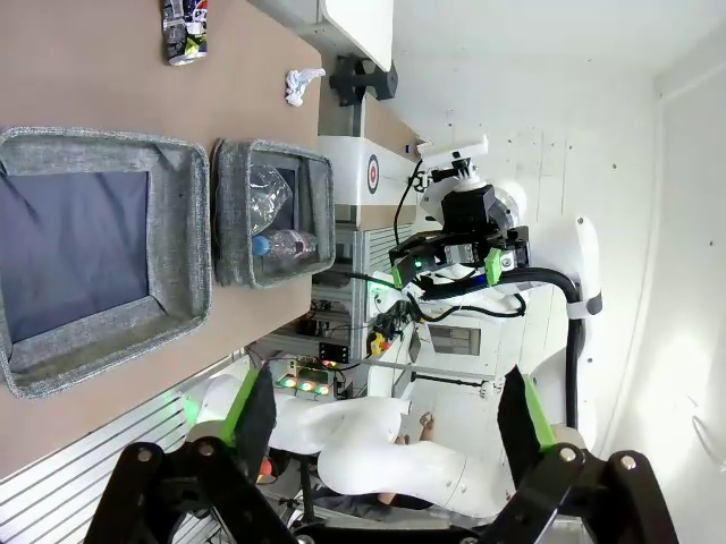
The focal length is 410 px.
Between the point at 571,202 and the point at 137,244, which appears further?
the point at 571,202

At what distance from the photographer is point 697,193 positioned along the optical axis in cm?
205.5

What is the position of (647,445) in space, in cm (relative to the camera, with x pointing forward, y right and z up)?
(226.9, 197.1, -118.6)

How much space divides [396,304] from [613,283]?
6.765 ft

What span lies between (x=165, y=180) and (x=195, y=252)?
9.9cm

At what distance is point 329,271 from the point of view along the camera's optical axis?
6.199 feet

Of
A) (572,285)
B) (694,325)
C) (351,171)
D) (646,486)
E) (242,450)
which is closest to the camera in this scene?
(646,486)

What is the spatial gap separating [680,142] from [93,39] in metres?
3.334

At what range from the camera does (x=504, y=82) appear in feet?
10.059

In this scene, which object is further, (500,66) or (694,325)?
(500,66)

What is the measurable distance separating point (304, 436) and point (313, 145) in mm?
607

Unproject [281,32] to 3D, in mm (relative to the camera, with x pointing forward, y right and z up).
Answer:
(675, -163, 467)

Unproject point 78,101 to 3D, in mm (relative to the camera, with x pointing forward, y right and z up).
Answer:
(329, -304, 186)

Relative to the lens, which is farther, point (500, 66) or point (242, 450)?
point (500, 66)

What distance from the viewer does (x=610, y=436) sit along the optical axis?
307.6 centimetres

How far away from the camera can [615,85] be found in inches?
107.42

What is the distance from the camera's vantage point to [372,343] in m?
1.918

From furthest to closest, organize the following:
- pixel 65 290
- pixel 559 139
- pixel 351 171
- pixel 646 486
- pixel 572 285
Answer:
pixel 559 139 → pixel 351 171 → pixel 572 285 → pixel 65 290 → pixel 646 486

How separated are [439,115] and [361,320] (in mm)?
2280

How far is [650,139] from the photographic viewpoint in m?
2.694

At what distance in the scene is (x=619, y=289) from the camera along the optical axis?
2950mm

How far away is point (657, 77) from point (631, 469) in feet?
12.515

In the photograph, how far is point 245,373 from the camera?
933 millimetres
